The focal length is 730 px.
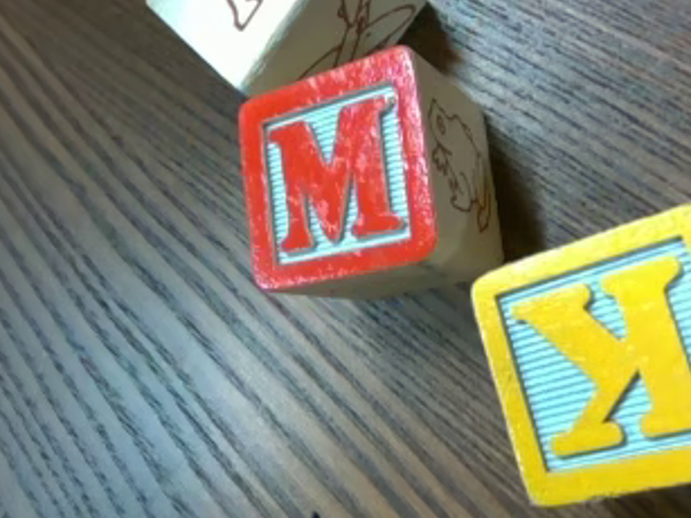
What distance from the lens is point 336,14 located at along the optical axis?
117 mm

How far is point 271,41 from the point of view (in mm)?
113

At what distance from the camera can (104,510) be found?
0.161 meters

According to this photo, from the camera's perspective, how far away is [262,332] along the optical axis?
5.69 inches

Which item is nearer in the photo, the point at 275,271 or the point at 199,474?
the point at 275,271

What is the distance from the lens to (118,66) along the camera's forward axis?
0.171 metres

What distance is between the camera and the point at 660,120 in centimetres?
11.3

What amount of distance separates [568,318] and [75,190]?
129 mm

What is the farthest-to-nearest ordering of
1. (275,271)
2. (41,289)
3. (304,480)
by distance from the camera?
1. (41,289)
2. (304,480)
3. (275,271)

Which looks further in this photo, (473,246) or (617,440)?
(473,246)

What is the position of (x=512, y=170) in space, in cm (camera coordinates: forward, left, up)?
(12.3, -2.8, 1.5)

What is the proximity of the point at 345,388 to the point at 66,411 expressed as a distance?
0.249ft

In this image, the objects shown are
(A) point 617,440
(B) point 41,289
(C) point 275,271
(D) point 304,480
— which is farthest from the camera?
(B) point 41,289

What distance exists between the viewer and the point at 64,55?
0.181 metres

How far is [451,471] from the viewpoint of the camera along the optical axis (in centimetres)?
12.3

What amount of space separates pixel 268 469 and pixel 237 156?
2.50 inches

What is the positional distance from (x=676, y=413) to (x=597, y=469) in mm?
11

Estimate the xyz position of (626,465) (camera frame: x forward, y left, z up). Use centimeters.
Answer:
(8.2, -3.2, -2.3)

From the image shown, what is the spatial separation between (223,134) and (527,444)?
9.5 centimetres

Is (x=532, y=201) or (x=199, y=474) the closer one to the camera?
(x=532, y=201)

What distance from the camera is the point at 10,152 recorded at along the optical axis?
0.188 meters

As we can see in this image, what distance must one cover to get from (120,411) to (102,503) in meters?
0.022

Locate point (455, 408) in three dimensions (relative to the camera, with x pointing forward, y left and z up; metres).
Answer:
(0.124, -0.019, -0.026)
